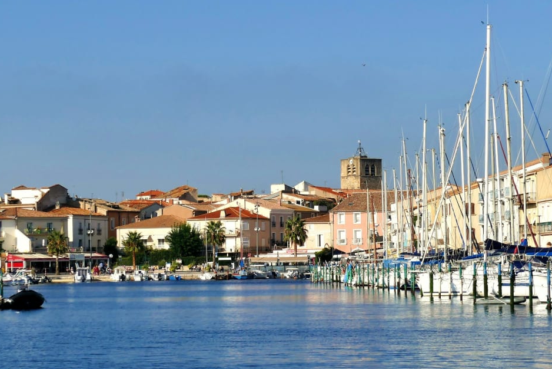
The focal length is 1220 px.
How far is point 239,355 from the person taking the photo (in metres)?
41.9

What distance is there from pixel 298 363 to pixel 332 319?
28.9 metres

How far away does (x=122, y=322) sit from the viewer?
228 ft

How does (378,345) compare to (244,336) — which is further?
(244,336)

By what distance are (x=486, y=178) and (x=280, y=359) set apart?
119 ft

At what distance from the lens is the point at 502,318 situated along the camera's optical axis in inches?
2312

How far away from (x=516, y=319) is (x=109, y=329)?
792 inches

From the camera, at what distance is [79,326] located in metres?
64.9

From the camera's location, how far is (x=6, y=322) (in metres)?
68.2

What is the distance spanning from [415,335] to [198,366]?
47.9ft

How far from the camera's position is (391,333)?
51.5m

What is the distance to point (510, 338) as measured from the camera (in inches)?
1793

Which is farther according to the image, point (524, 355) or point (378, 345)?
point (378, 345)

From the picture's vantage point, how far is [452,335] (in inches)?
1913

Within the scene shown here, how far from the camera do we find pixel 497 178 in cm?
7463

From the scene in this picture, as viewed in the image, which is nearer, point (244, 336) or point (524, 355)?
point (524, 355)

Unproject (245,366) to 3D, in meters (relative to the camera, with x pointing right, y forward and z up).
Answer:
(-0.92, 36.85, -5.54)

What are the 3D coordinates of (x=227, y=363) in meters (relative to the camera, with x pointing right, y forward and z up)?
(-1.53, 38.13, -5.64)

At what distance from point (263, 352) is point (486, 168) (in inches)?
1288

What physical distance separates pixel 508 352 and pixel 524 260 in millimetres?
33079

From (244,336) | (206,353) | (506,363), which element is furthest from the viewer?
(244,336)

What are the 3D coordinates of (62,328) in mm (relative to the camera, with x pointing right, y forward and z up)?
(-10966, 62338, -7399)

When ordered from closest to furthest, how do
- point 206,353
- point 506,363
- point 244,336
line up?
1. point 506,363
2. point 206,353
3. point 244,336
